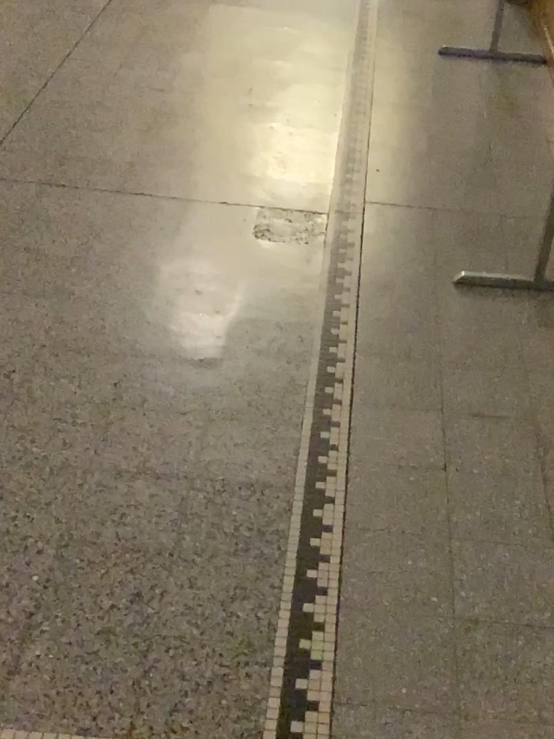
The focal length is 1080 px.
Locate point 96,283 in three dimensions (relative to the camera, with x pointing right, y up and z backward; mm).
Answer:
(-444, 212, -2699)

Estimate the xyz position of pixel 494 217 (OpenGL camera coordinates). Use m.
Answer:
(0.64, 0.45, -3.14)

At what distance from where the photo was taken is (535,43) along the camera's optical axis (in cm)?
444

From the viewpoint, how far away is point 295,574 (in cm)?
191

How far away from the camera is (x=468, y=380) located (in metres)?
2.44

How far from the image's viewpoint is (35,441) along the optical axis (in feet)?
7.16

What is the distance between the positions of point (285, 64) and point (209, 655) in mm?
2858

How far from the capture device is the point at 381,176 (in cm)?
333

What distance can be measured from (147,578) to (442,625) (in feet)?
1.69

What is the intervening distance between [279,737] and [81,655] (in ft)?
1.16

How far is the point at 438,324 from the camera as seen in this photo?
2.64 metres

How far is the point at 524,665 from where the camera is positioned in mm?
1755

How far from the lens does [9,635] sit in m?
1.77

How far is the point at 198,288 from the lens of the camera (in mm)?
2705

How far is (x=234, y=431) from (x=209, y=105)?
180 cm

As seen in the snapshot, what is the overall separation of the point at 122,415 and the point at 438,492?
0.67 m

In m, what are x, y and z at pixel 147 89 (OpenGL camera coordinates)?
(-0.45, 0.97, -3.79)
